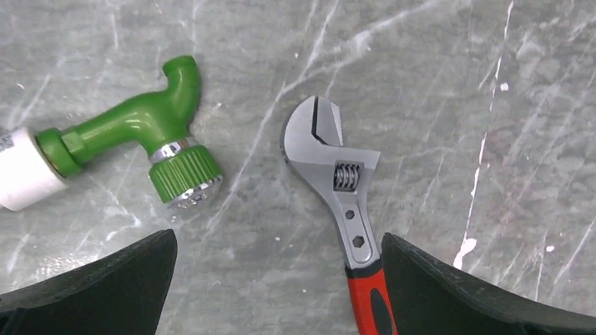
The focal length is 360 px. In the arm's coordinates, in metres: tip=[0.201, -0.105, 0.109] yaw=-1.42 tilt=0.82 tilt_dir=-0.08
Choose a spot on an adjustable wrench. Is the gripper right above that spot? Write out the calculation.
Adjustable wrench: at (335, 167)
Spot straight below the gripper: (248, 209)
Gap right in the image: about 0.057 m
Gap up in the image: about 0.029 m
Image right, in the arm's axes = (cos(yaw), sin(yaw)) = (cos(-1.42), sin(-1.42)) = (0.150, -0.989)
Image up, in the arm's axes = (-sin(yaw), cos(yaw)) = (0.989, 0.150)
Move = gap right * image right + gap up * image up = 0.057 * (0.150, -0.989) + 0.029 * (0.989, 0.150) = (0.037, -0.052) m
Target = tip + move = (0.201, -0.105) + (0.037, -0.052) = (0.238, -0.157) m
Distance to move = sqrt(0.037^2 + (-0.052)^2) = 0.064 m
Lined up (within 0.02 m)? 0.064 >= 0.02, so no
